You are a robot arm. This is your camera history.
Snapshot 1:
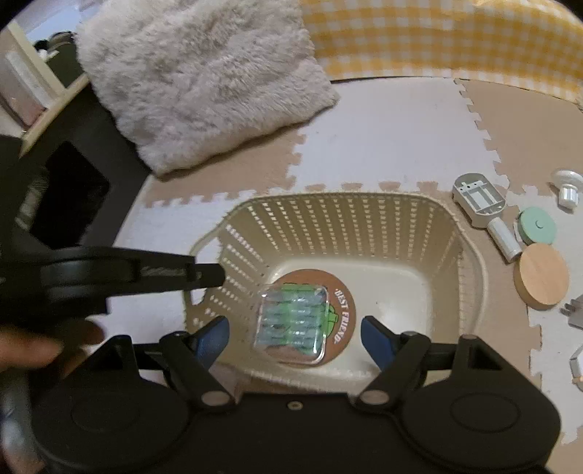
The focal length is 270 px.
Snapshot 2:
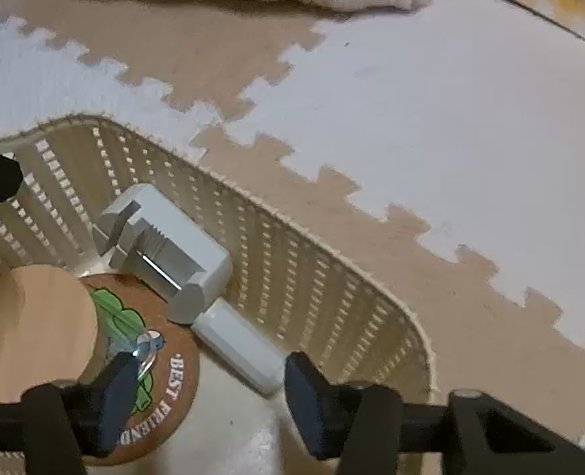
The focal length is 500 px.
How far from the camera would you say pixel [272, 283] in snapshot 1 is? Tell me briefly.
Looks like 28.1 cm.
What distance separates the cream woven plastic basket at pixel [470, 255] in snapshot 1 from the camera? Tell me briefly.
The depth is 14.3 cm.
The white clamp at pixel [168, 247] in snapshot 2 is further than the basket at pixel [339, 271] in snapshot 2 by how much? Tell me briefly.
The white clamp at pixel [168, 247] in snapshot 2 is 4.2 cm farther back.
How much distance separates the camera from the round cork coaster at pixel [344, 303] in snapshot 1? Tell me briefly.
Close to 24.7 cm.
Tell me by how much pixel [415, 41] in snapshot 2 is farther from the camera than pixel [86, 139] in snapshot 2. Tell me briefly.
Around 16.9 cm, I think.
